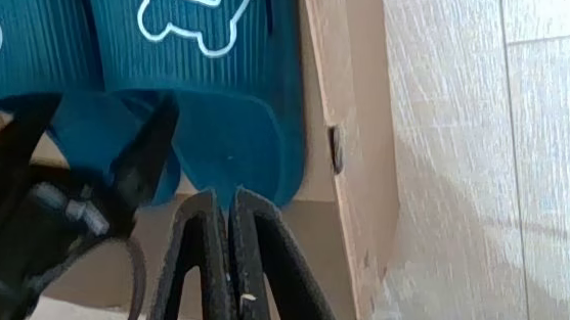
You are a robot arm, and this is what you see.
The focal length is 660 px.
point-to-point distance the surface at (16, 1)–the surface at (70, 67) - 51 millimetres
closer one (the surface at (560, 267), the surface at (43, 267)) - The surface at (43, 267)
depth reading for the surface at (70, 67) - 411 millimetres
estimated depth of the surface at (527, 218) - 478 millimetres
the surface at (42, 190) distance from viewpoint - 349 millimetres
